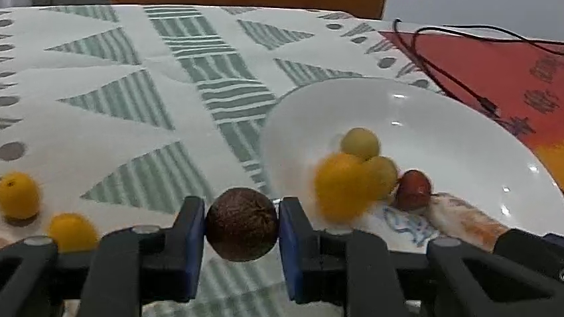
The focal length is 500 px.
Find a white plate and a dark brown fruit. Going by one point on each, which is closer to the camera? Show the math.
White plate: pixel (468, 156), depth ≈ 32.9 cm
Dark brown fruit: pixel (240, 222), depth ≈ 12.9 cm
Comparison: 12.9 < 32.9
Answer: dark brown fruit
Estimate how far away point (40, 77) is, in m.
0.341
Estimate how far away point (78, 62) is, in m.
0.370
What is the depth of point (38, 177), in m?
0.260
